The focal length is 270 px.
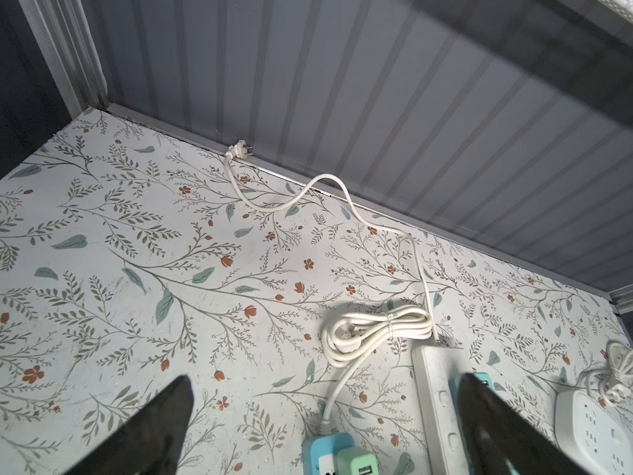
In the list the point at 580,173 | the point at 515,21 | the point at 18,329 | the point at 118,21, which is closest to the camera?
the point at 18,329

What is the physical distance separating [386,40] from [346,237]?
0.268 m

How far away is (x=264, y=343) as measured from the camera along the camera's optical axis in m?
0.330

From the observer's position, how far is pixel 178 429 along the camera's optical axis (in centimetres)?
8.8

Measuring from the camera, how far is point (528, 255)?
0.599 meters

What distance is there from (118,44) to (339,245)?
439 millimetres

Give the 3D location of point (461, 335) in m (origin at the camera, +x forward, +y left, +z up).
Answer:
(0.427, -0.238, -0.150)

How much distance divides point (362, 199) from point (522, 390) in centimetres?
39.8

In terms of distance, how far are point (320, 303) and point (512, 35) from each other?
15.67 inches

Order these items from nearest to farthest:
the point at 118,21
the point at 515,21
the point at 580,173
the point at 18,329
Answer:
the point at 18,329, the point at 515,21, the point at 118,21, the point at 580,173

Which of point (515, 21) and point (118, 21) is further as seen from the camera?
point (118, 21)

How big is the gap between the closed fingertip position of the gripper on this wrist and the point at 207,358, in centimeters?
25.7

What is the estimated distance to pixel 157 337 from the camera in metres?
0.301

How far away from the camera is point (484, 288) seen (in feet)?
1.623

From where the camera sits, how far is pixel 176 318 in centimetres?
31.7

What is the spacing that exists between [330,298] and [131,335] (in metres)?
0.242

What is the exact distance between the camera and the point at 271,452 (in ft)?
0.913

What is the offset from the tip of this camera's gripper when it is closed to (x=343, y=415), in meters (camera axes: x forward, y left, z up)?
(0.221, -0.031, -0.147)

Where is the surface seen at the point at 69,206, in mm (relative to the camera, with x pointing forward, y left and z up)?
(346, 311, 37)

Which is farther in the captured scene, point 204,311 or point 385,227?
point 385,227

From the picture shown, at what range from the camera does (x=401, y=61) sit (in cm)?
35.7

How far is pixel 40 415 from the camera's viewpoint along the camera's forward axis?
0.805 ft

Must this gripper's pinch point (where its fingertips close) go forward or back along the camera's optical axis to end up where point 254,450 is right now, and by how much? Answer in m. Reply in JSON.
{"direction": "forward", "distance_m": 0.182}

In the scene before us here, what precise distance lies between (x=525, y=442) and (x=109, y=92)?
641mm

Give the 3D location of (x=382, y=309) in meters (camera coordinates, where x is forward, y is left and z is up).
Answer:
(0.408, -0.103, -0.104)

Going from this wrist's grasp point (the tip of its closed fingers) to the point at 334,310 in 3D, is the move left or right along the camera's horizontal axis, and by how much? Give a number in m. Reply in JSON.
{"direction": "right", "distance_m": 0.025}

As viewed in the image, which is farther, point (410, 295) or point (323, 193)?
point (323, 193)
